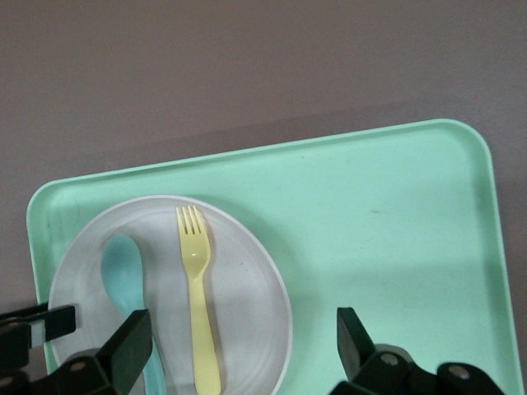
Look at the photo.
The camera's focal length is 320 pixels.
Which side of the photo is the light green tray at <375, 221> not on, right or left?

left

If the spoon at <121, 265> were slid sideways to the nearer side edge of the photo, which edge would it reach, left or right?

left

